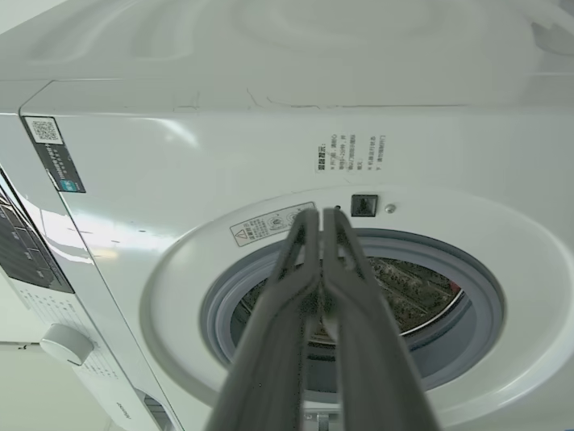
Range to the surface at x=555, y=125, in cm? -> Roughly 25.4 cm.
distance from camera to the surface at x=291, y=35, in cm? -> Roughly 37.9 cm.
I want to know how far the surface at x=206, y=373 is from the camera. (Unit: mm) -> Roughly 540 mm.
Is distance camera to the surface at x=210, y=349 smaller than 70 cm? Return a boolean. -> True
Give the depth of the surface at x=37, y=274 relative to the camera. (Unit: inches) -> Roughly 16.0 in.
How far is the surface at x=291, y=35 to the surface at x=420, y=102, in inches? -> Roughly 7.0 in.
